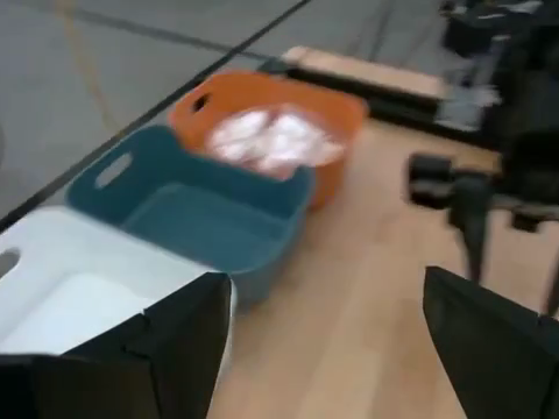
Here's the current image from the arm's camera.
Question: How far must I translate sideways so my jaws align with the teal plastic bin at (195,210) (cm)? Reply in plain English.
Answer: To line the gripper up with the teal plastic bin at (195,210), it needs to move 11.8 centimeters to the left.

Question: What planar move lines the claw up with the orange plastic bin at (299,111), no forward motion (cm)? Reply in plain English.
Answer: Centering the claw on the orange plastic bin at (299,111) means moving it 0.1 centimeters to the left and 1.7 centimeters up.

Question: Along the gripper's forward direction, how far do the fingertips have left to the teal plastic bin at (195,210) (cm)? Reply in plain English.
Answer: The remaining forward travel before the fingers are even with the teal plastic bin at (195,210) is 30.0 centimeters.

